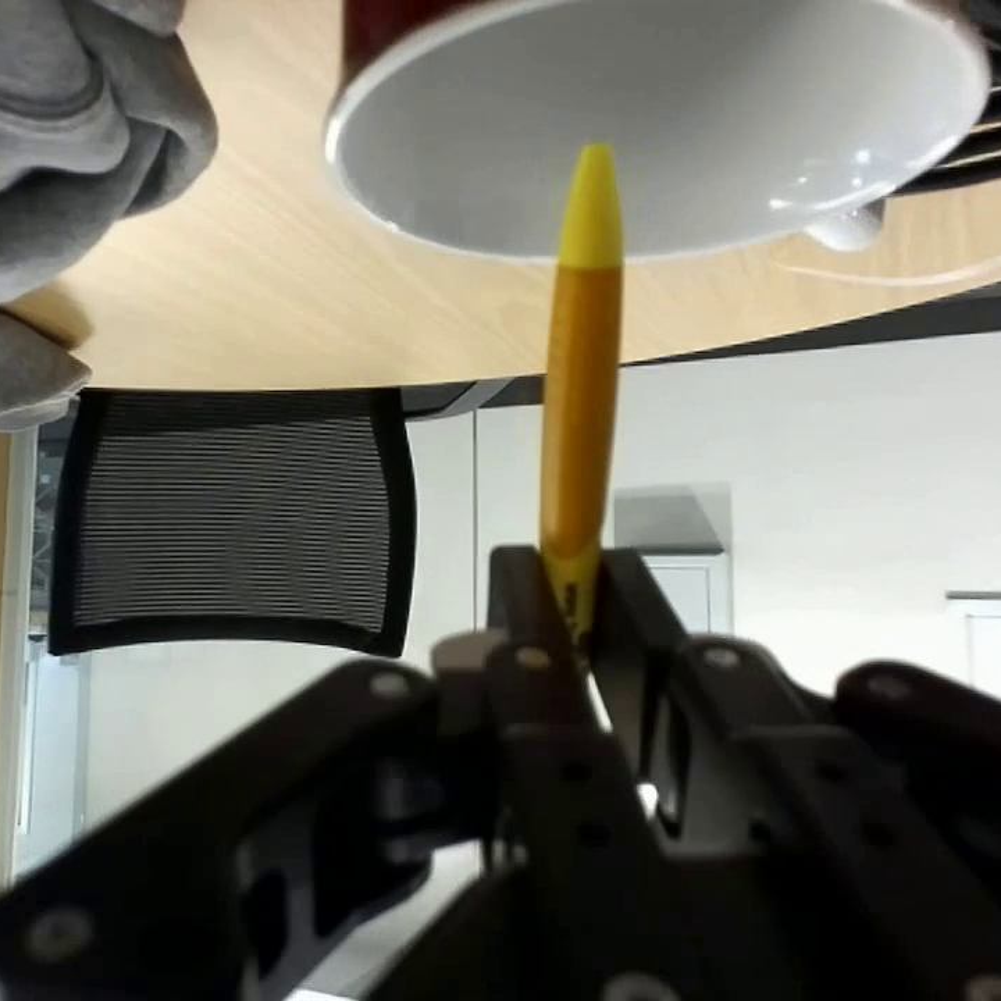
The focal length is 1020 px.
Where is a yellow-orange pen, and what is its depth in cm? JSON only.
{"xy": [580, 374], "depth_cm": 15.1}
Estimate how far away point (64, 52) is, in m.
0.187
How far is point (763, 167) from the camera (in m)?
0.178
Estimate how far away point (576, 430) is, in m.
0.154
